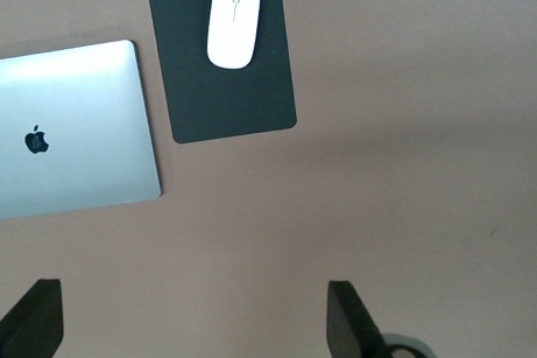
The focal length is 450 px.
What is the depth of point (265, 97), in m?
0.587
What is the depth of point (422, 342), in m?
0.658
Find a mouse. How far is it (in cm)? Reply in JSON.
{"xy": [235, 0], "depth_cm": 54.2}
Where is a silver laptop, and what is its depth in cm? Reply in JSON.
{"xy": [34, 134], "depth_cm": 59.4}
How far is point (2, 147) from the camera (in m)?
0.599
